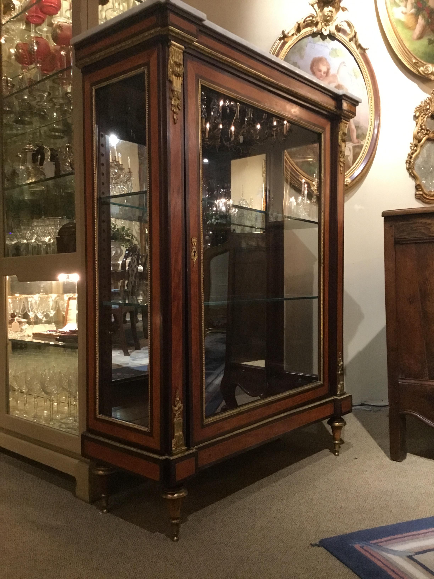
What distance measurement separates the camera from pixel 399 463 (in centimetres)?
221

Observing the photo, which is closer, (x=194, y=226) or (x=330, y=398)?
(x=194, y=226)

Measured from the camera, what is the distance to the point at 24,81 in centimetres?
230

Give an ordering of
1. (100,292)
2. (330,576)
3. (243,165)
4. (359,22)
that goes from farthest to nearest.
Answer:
1. (359,22)
2. (243,165)
3. (100,292)
4. (330,576)

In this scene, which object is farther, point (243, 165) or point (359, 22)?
point (359, 22)

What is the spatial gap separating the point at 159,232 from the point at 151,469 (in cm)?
74

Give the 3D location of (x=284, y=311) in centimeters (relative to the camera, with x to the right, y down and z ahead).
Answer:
(31, 10, 222)

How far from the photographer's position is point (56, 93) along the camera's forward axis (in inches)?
82.6

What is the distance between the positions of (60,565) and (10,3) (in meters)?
2.42

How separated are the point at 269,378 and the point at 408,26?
2.24 meters

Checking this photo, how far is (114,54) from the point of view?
1.65 metres

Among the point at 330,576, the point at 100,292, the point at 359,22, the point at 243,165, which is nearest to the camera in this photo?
the point at 330,576

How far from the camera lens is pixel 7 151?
7.66 ft

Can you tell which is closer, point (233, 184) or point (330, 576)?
point (330, 576)

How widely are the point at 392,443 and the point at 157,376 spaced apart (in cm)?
125

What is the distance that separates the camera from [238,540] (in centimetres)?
156

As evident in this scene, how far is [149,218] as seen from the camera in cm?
158

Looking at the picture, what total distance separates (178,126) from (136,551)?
4.32ft

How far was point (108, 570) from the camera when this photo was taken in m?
1.41

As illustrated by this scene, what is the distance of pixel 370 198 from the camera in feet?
10.0

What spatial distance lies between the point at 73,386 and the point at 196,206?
3.13ft

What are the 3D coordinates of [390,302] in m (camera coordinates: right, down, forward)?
(0.78, 0.06, 2.22)

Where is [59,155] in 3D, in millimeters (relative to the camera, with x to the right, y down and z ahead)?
(-677, -576, 2125)
